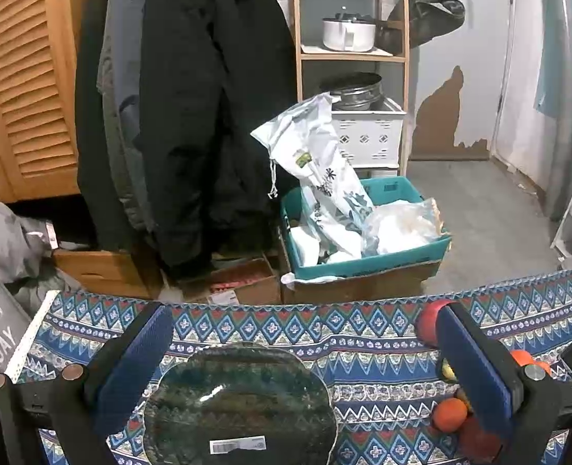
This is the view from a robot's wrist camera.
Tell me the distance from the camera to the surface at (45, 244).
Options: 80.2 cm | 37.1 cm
80.2 cm
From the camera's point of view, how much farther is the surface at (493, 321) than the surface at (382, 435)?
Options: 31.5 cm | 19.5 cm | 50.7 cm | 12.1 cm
12.1 cm
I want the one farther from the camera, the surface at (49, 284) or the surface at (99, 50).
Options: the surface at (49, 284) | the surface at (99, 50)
the surface at (49, 284)
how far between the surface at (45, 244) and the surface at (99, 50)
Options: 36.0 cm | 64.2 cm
64.2 cm
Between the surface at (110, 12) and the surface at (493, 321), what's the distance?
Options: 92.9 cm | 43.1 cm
92.9 cm
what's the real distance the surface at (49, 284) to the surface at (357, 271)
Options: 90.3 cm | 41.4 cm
90.3 cm
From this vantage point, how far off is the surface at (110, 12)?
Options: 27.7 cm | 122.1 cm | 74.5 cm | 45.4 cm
45.4 cm
